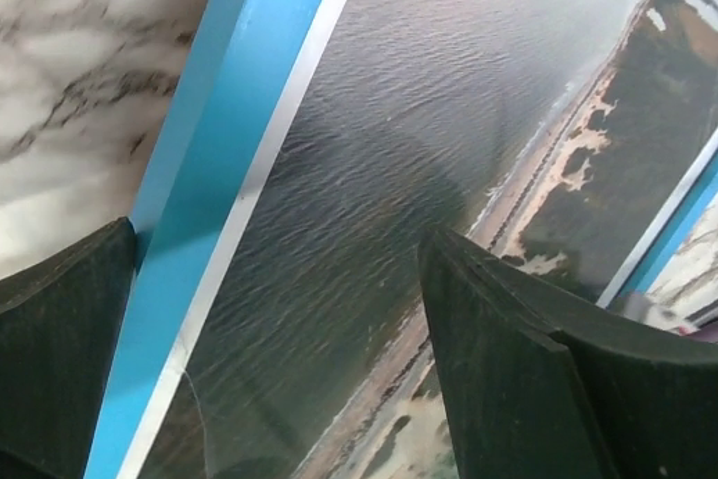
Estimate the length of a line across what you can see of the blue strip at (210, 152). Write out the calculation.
Actual size ≈ 2.4 cm
Opposite edges: (162, 131), (247, 168)
Apparent size = √((247 − 162)² + (168 − 131)²) = 93 px
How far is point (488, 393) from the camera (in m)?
0.098
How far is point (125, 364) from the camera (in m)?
0.155
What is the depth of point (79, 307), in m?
0.108
